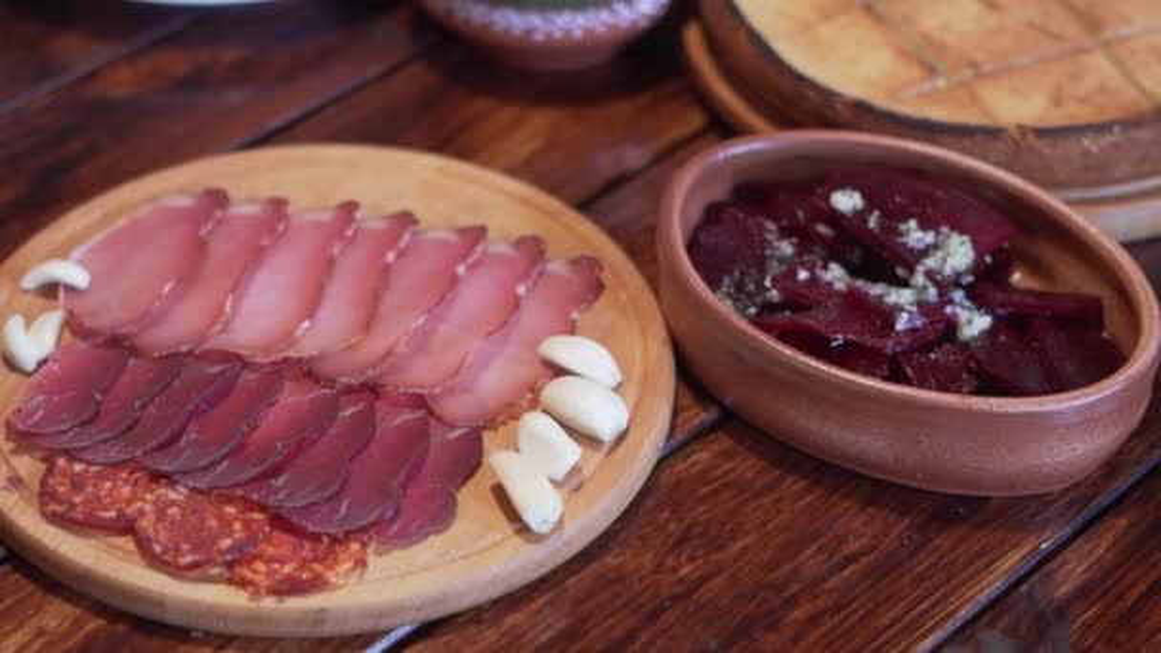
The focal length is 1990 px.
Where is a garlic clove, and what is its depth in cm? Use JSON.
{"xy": [585, 407], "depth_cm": 65.5}
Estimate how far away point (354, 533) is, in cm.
62.0
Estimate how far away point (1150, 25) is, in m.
0.796
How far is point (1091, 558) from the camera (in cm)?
64.9
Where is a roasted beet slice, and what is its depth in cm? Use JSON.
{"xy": [1039, 304], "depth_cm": 67.2}
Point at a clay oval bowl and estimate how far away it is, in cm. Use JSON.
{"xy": [902, 409], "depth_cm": 62.9}
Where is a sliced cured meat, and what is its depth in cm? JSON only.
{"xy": [518, 346], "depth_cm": 68.9}
